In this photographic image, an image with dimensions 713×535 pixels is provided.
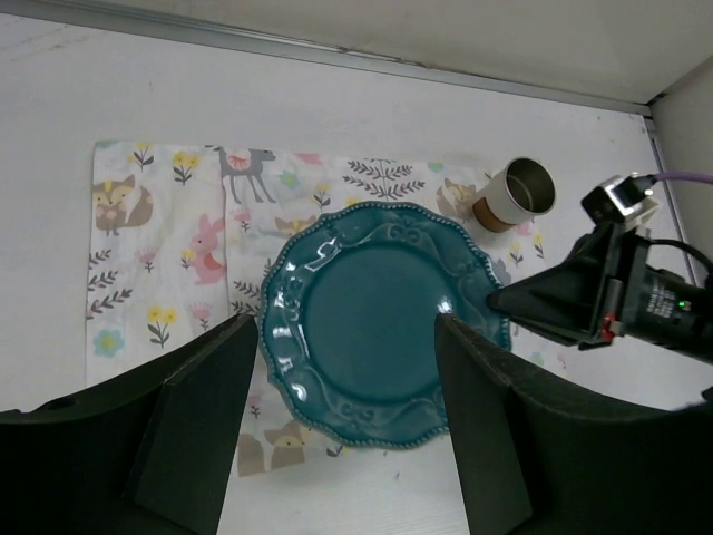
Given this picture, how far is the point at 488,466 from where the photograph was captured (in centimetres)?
8.9

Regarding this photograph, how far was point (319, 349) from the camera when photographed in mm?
337

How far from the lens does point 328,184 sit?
525 millimetres

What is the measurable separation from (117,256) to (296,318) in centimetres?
21.5

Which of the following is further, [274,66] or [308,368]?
[274,66]

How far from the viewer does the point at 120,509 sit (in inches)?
2.75

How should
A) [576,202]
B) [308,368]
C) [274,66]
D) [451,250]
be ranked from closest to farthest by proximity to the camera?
1. [308,368]
2. [451,250]
3. [274,66]
4. [576,202]

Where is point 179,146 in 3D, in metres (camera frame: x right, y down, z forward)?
(-0.198, -0.140, 0.476)

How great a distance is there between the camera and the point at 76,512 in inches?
2.39

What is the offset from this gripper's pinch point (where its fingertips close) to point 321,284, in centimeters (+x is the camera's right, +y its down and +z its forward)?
(-2.5, -0.7, 20.1)

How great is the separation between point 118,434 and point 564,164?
72.9 cm

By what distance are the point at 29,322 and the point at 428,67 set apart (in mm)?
585

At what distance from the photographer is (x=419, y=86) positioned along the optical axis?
618mm

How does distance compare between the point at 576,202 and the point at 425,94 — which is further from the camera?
the point at 576,202

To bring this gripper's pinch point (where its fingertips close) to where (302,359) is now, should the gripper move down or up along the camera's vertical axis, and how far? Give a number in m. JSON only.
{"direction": "down", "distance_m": 0.049}

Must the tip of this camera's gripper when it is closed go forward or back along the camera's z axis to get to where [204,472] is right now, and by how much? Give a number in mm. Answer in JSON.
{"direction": "back", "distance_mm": 48}

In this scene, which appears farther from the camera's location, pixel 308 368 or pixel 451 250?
pixel 451 250

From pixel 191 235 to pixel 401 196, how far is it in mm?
258

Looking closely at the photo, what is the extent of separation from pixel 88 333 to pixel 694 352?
52.0cm

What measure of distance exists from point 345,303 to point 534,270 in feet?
1.16

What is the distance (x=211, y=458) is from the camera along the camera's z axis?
0.11 metres

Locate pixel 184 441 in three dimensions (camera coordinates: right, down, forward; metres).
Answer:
(-0.037, 0.035, 0.090)

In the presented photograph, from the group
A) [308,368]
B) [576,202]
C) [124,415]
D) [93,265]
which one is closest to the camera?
[124,415]

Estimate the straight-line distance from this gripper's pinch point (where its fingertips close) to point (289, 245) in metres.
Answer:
0.21

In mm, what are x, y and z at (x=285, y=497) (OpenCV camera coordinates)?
(-72, 218, 421)

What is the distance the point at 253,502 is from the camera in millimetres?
410

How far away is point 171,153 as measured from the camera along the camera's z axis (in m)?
0.47
